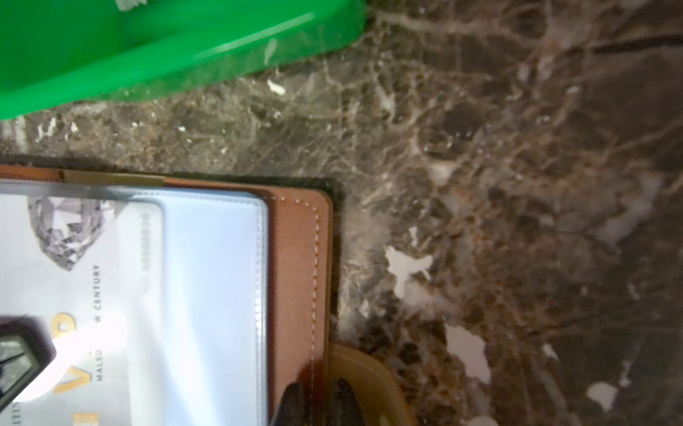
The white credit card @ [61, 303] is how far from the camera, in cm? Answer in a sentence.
The white credit card @ [61, 303] is at a depth of 10.4 cm.
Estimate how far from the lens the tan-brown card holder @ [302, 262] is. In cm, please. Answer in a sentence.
The z-distance from the camera to the tan-brown card holder @ [302, 262] is 9.2 cm.
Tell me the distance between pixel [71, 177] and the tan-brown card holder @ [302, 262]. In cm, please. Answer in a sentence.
The estimated distance from the tan-brown card holder @ [302, 262] to pixel [71, 177] is 9.2 cm.
